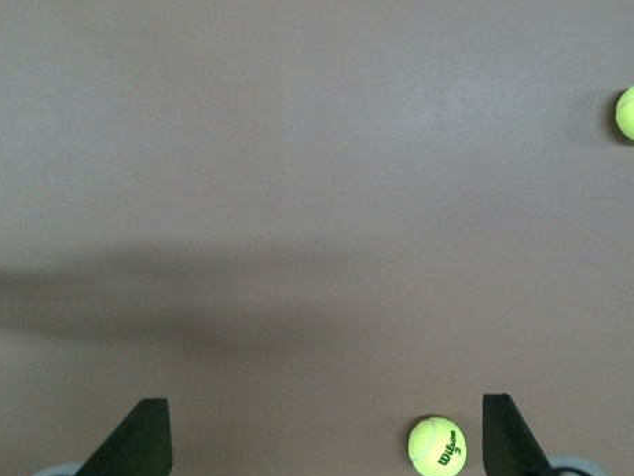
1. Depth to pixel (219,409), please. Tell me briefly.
Depth: 68.9 cm.
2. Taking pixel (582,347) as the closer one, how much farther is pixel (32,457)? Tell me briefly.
Something like 10.4 cm.
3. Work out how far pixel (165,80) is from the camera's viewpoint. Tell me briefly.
Approximately 63.8 cm.
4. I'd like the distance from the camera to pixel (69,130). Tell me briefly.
Close to 66.1 cm.
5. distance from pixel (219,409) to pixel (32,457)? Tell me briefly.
Roughly 25.5 cm in a straight line.
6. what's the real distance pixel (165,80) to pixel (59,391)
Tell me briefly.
Around 41.4 cm, point to point.
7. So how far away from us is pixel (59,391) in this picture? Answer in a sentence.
Its depth is about 71.1 cm.
